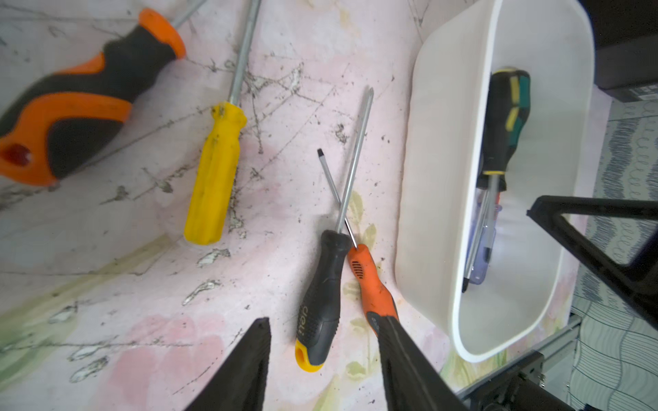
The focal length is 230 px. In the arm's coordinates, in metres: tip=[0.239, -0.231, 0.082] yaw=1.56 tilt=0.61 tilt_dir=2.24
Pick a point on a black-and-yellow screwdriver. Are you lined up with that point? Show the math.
Black-and-yellow screwdriver: pixel (318, 317)
Going straight down, the gripper lands at: (276, 271)
Error right in the image ≈ 0.020 m
Error up in the image ≈ -0.025 m
Image right, in the arm's axes = (cos(yaw), sin(yaw)) = (cos(1.56), sin(1.56)) = (0.011, 1.000)
Image up, in the arm's axes = (-sin(yaw), cos(yaw)) = (-1.000, 0.011)
Move = error right · image right + error up · image up = 0.020 · (0.011, 1.000) + (-0.025) · (-1.000, 0.011) = (0.025, 0.020) m
Target = tip + move = (0.239, -0.231) + (0.025, 0.020) = (0.264, -0.211) m
Length of the move = √(0.025² + 0.020²) = 0.032 m
Lined up (within 0.02 m)? 0.032 ≥ 0.02, so no
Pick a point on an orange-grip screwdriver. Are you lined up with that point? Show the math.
Orange-grip screwdriver: pixel (67, 116)
Going straight down, the gripper lands at: (276, 271)
Error right in the image ≈ -0.083 m
Error up in the image ≈ 0.079 m
Image right, in the arm's axes = (cos(yaw), sin(yaw)) = (cos(1.56), sin(1.56)) = (0.011, 1.000)
Image up, in the arm's axes = (-sin(yaw), cos(yaw)) = (-1.000, 0.011)
Move = error right · image right + error up · image up = -0.083 · (0.011, 1.000) + 0.079 · (-1.000, 0.011) = (-0.080, -0.082) m
Target = tip + move = (0.239, -0.231) + (-0.080, -0.082) = (0.159, -0.313) m
Length of the move = √((-0.080)² + (-0.082)²) = 0.115 m
Lined up (within 0.02 m)? 0.115 ≥ 0.02, so no
